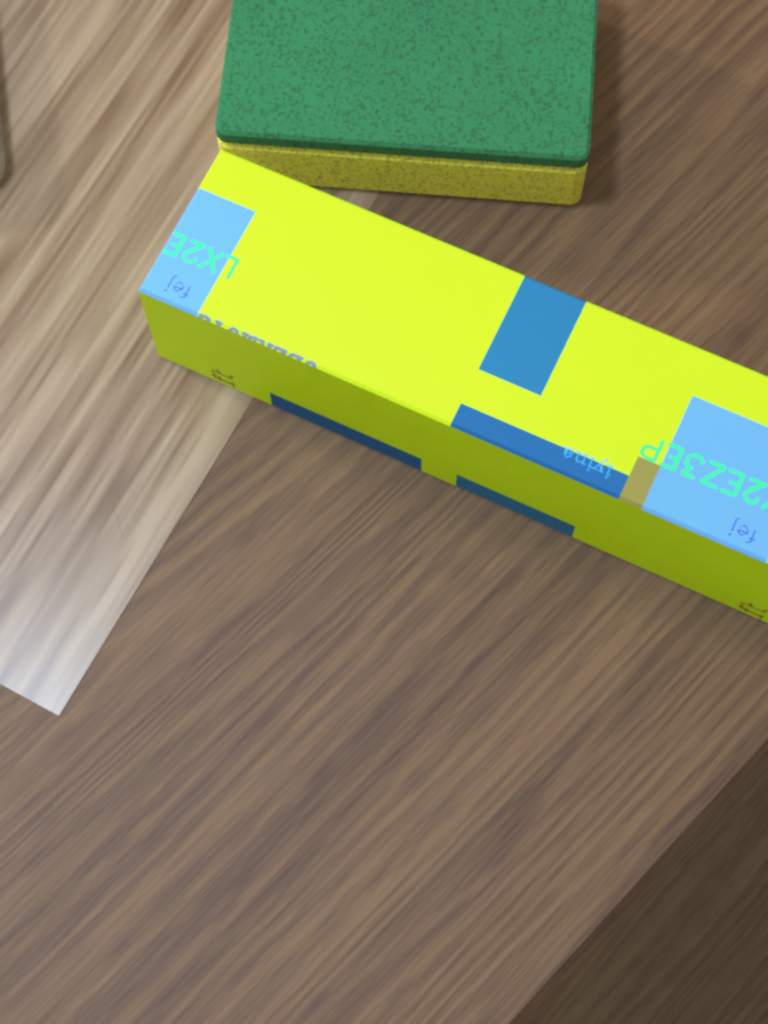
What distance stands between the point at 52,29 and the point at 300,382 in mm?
159

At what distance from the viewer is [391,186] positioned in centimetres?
49.9

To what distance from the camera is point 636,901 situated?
1138 millimetres

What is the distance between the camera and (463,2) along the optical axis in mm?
494

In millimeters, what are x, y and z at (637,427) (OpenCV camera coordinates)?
(66, -22, 432)

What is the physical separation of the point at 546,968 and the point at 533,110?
9.40 inches

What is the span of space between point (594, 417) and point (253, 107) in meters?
0.140

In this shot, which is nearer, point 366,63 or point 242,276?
point 242,276

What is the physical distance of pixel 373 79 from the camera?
48.5 centimetres

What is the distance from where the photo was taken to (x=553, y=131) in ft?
1.572

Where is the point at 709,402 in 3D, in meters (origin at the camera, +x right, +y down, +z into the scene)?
(0.085, -0.028, 0.434)

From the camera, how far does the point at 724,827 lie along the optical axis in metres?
1.155

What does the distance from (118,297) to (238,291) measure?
6.1cm

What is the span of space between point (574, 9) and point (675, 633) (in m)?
0.187

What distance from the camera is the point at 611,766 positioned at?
1.457ft

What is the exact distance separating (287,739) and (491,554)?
0.250 ft

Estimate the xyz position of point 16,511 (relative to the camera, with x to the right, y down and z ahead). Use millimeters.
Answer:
(-103, 0, 470)

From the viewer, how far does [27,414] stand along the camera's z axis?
480 millimetres

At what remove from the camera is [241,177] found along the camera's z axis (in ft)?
1.503

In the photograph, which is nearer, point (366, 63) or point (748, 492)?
point (748, 492)
